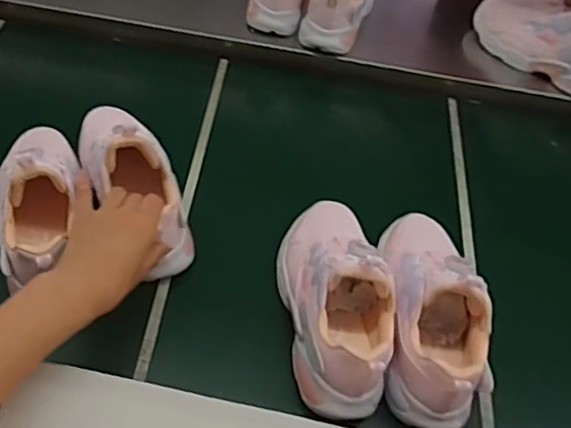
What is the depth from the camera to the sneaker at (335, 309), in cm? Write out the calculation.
Edges: (319, 200), (359, 419)
Physical size across the line of sight: about 20.2 cm
Apparent size = sqrt((359 - 319)^2 + (419 - 200)^2) = 223 px
Focal length: about 590 px
Distance from the camera = focal length * physical size / apparent size = 590 * 20.2 / 223 = 53.4 cm
